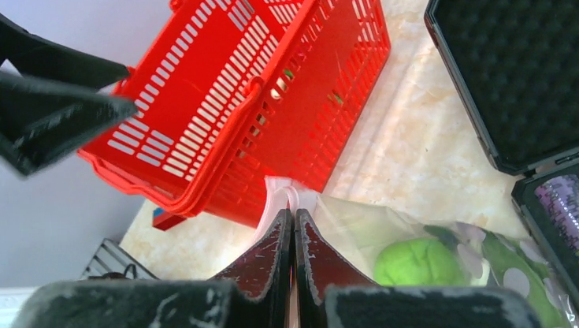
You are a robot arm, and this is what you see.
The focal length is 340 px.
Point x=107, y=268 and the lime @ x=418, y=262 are 72.8 cm apart.
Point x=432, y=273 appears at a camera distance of 23.1 cm.
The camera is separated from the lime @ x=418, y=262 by 23.8 cm.
